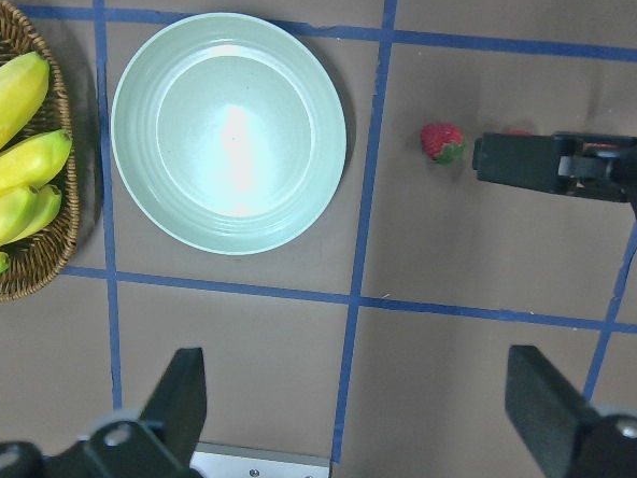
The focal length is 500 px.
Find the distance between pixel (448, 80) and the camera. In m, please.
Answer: 0.406
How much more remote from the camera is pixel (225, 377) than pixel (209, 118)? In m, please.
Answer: 0.089
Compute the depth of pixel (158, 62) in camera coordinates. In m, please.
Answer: 0.402
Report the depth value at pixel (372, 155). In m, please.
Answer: 0.430
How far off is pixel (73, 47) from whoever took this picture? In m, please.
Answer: 0.420
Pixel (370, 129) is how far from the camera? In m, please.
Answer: 0.423
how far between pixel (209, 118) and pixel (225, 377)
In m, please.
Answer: 0.258
